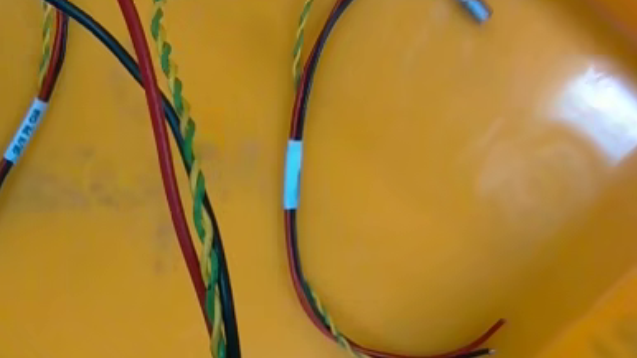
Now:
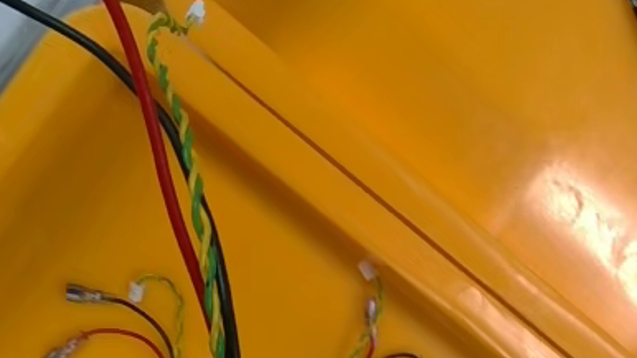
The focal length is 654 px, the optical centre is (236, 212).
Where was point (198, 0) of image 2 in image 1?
out of view
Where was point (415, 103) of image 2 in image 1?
out of view
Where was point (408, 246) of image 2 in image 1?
out of view
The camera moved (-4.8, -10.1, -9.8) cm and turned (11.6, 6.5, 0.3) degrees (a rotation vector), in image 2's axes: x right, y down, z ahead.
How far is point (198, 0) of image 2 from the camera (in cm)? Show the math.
In image 1: out of view, so can't triangulate
Depth ≈ 21.1 cm
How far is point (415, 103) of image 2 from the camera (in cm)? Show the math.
In image 1: out of view, so can't triangulate
Depth ≈ 28.4 cm
